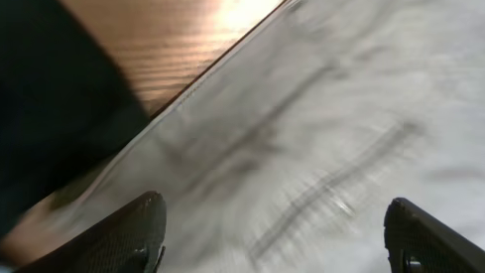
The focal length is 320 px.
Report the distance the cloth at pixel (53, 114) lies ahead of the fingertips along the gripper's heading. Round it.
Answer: 7 centimeters
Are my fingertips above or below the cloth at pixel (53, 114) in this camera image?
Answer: Below
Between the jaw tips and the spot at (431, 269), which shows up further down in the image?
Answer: The spot at (431, 269)
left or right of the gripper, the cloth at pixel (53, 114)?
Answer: Left
